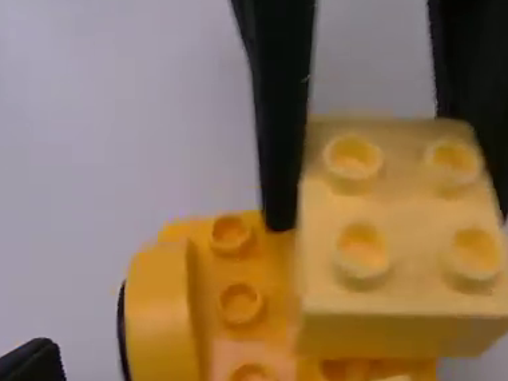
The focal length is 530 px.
Input: If the square pale-yellow plastic block at pixel (x=407, y=273) is your reference, is the curved yellow block at pixel (x=163, y=353) up or down in this image?
Output: Down
Input: Which way must the curved yellow block at pixel (x=163, y=353) move to reach the square pale-yellow plastic block at pixel (x=407, y=273), left or right?
Output: Right
